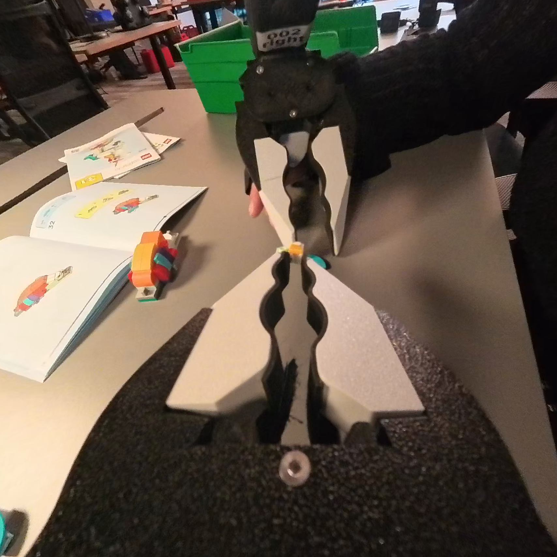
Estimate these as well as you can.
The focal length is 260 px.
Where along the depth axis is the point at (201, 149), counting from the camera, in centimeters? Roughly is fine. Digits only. 42
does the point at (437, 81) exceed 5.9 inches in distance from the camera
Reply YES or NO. YES.
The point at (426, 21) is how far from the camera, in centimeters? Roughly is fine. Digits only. 108
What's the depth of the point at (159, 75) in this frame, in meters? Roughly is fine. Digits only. 4.55
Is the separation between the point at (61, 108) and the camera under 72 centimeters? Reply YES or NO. NO.
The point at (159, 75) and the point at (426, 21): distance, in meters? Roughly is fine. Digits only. 4.86
